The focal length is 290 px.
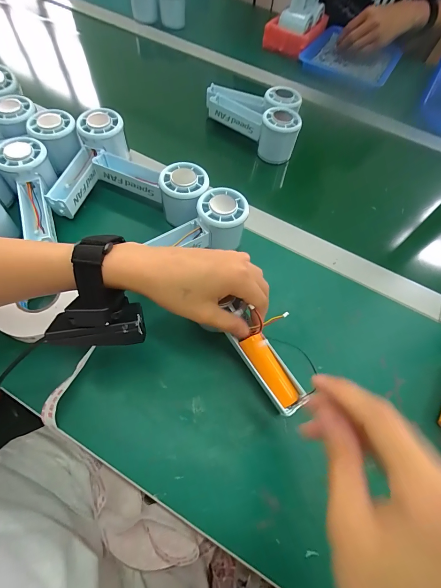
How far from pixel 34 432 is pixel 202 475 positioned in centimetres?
30.7

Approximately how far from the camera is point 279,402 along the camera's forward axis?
259 mm

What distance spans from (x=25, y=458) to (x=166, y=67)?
0.824 meters

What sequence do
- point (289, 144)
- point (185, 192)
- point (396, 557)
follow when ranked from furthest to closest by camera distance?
point (289, 144) → point (185, 192) → point (396, 557)

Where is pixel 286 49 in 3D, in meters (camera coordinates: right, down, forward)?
(0.142, -0.523, 0.620)

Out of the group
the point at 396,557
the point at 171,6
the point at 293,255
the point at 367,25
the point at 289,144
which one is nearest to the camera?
the point at 396,557

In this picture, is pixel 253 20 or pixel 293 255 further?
pixel 253 20

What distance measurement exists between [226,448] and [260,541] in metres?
0.071

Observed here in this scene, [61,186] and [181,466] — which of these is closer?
[181,466]

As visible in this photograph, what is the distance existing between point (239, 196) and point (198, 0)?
31.25 inches

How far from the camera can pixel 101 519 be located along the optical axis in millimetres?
328

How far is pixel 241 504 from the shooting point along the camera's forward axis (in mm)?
243

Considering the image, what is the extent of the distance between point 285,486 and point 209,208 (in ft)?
0.920

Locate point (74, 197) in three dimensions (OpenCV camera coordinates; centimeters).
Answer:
(-17.7, -11.7, 35.2)

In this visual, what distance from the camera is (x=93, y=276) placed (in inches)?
8.54

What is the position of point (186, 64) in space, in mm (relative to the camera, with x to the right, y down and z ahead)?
(-76, -514, 652)

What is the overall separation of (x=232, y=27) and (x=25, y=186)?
30.62 inches

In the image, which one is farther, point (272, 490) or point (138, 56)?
point (138, 56)

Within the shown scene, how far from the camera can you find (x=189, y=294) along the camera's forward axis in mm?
220

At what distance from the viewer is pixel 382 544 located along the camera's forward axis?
117 mm

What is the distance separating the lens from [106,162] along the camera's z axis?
379 millimetres

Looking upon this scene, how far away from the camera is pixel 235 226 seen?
1.030ft

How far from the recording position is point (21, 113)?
371mm
